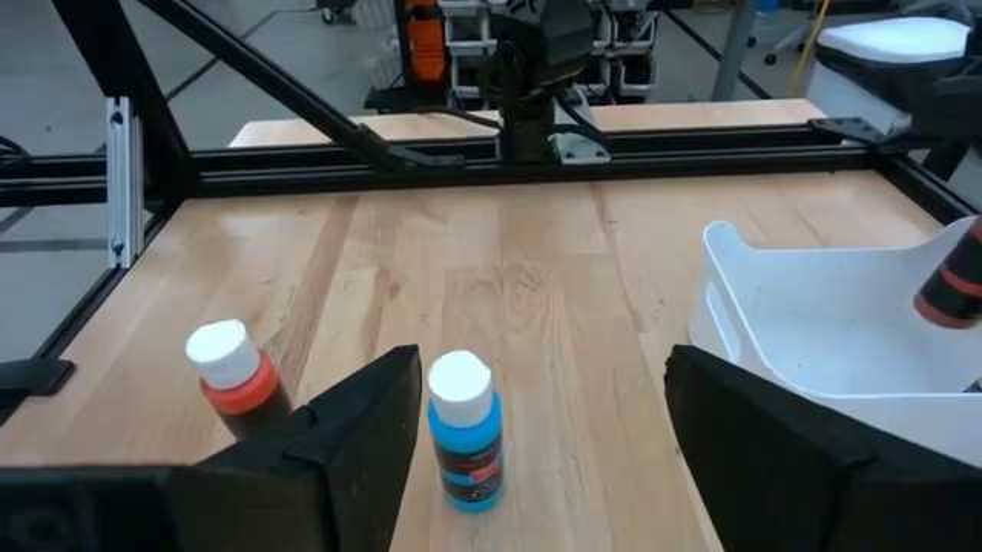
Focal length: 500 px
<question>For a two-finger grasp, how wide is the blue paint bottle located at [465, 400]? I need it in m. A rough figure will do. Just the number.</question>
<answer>0.03</answer>
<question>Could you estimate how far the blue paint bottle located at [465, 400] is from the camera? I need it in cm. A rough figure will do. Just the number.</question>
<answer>20</answer>
